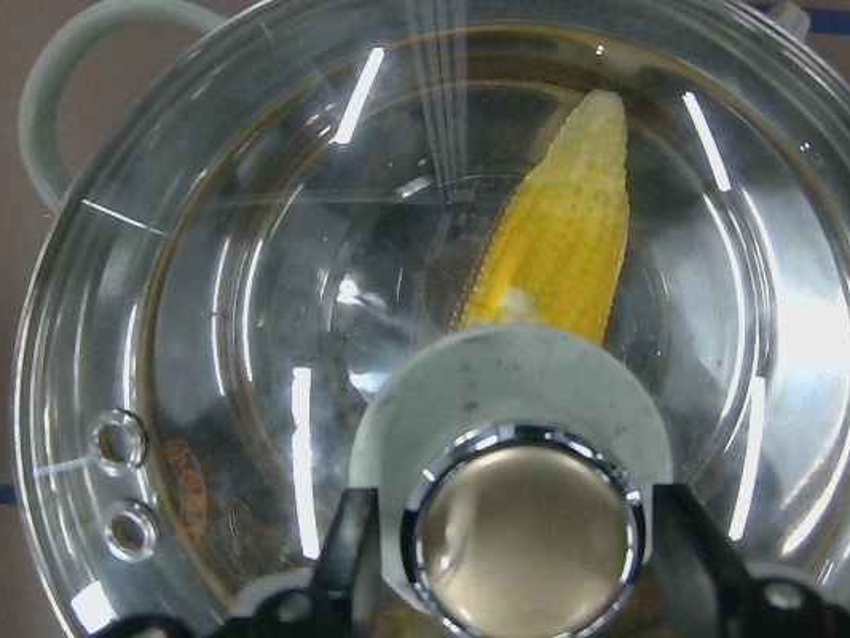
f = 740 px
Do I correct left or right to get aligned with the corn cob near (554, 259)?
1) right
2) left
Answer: 1) right
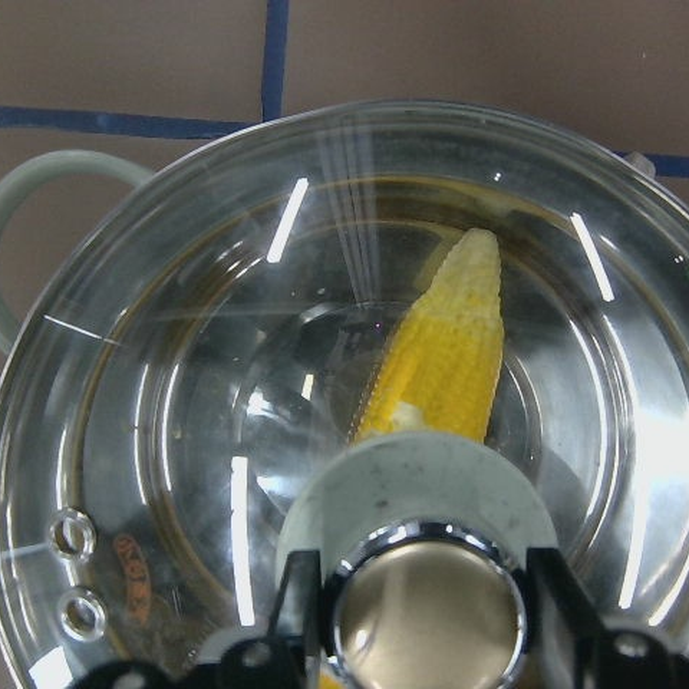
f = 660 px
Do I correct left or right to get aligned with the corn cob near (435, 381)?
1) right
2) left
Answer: 1) right
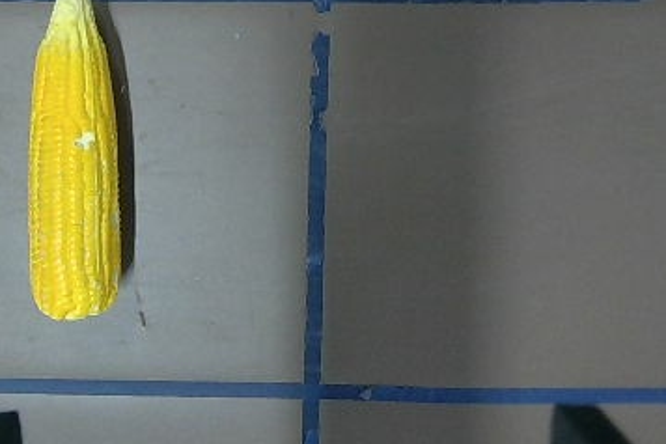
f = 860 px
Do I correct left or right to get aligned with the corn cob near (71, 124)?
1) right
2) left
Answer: 2) left
